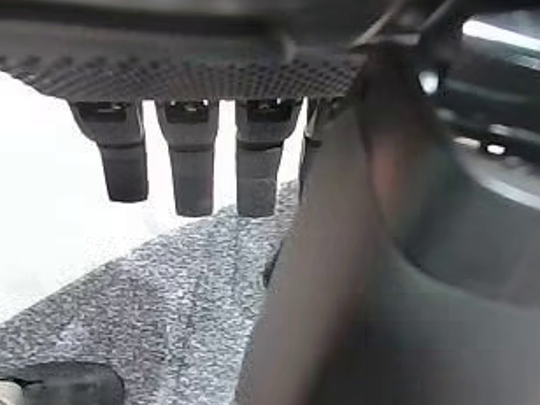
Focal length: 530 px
Camera-to-spot at pixel column 407, row 100 range? In cm, please. Format: JSON
Answer:
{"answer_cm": 6}
How far does the camera sit from the spot at pixel column 69, row 165? In cm, please. Format: JSON
Answer:
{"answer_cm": 61}
what is distance between the spot at pixel column 197, row 207 and the spot at pixel column 263, row 376
In cm, please. Format: JSON
Answer:
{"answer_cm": 11}
If I'm looking through this camera, how far away is the spot at pixel column 263, row 376? In cm, please. Format: JSON
Answer:
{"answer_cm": 8}
